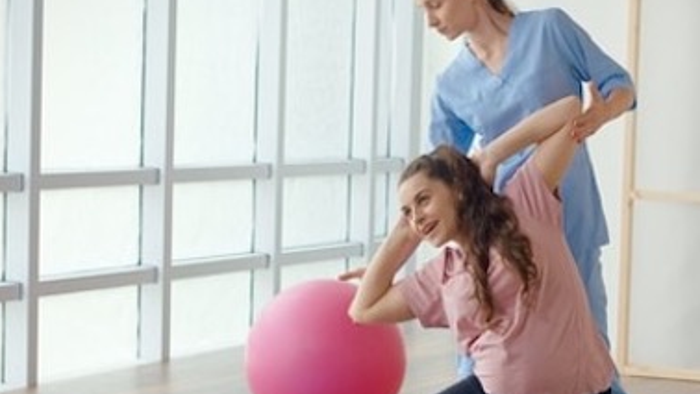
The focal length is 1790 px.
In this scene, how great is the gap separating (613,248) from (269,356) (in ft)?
7.32

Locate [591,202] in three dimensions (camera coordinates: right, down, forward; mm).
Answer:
(577, 13, 4245)

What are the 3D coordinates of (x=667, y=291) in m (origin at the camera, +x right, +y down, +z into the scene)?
(1.22, 0.36, 6.83)

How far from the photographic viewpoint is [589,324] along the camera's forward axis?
381cm

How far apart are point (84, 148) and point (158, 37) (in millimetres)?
527

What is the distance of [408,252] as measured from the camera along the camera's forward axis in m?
3.94

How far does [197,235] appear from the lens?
24.6ft

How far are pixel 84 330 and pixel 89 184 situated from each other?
586 millimetres

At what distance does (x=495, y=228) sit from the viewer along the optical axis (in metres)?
3.70

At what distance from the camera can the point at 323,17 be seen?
8.04 metres

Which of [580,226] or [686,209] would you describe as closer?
[580,226]

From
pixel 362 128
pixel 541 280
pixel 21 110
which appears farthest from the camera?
pixel 362 128

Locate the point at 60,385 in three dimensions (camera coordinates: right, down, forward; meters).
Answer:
(-1.02, 0.67, 6.36)

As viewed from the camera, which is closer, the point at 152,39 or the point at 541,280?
the point at 541,280

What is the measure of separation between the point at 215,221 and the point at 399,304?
147 inches

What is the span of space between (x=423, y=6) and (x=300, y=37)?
384 cm

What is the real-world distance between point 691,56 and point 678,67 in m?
0.07

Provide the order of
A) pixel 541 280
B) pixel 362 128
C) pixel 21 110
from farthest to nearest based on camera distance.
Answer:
pixel 362 128, pixel 21 110, pixel 541 280

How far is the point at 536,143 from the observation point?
154 inches

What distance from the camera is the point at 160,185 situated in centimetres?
702

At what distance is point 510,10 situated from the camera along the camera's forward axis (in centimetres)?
425

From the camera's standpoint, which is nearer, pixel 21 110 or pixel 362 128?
pixel 21 110

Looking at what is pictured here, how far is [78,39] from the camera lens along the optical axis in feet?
22.1
